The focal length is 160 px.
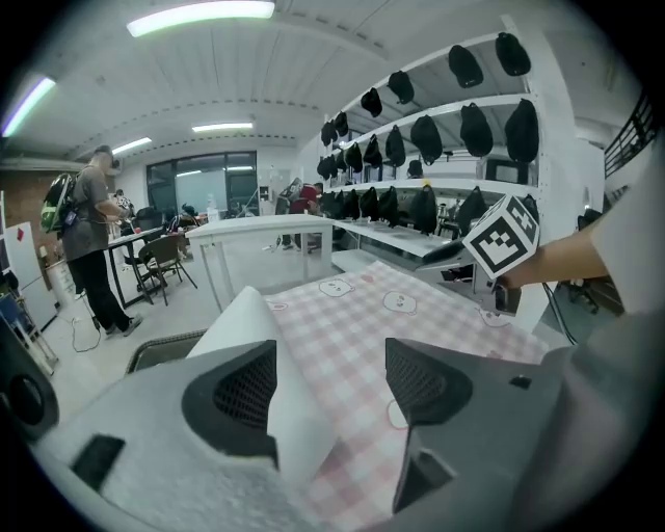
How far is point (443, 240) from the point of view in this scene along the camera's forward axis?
1092 mm

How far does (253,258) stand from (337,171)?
1872 millimetres

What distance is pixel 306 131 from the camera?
3.358 metres

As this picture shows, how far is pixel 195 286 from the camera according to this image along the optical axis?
1.508 m

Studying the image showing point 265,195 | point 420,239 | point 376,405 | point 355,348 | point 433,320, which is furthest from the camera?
point 265,195

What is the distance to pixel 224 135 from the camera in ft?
9.766

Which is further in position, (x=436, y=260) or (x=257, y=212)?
(x=257, y=212)

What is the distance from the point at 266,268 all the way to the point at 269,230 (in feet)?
4.800

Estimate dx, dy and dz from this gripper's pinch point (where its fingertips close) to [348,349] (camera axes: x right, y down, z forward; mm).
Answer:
(18, 75, 110)

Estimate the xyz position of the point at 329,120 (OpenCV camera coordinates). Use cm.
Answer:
(-2.1, -165.5, 140.8)

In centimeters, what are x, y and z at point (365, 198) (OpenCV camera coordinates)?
(24.8, -49.2, 110.1)

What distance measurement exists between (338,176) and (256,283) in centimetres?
150.2

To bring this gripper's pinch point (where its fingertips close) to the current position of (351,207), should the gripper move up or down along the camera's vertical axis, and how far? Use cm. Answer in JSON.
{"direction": "up", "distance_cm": 55.7}

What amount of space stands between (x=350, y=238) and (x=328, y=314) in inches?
91.11

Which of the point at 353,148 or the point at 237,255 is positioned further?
the point at 237,255

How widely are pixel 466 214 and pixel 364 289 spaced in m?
0.581

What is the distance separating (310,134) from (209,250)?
12.904ft

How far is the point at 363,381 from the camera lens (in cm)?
17.1

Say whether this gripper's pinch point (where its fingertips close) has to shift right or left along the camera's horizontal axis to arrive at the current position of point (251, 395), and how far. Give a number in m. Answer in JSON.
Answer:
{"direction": "left", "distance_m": 0.047}

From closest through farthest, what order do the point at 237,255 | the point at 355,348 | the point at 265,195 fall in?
1. the point at 355,348
2. the point at 237,255
3. the point at 265,195

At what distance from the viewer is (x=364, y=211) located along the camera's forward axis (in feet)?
3.724

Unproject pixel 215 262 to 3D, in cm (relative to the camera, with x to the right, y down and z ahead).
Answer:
(-194.8, -4.4, 228.1)

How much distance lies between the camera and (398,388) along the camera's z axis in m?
0.073

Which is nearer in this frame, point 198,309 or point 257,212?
point 198,309

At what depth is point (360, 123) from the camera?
1417 mm

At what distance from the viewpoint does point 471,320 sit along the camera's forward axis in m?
0.250

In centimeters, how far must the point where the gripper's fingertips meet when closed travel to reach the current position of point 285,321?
19.3
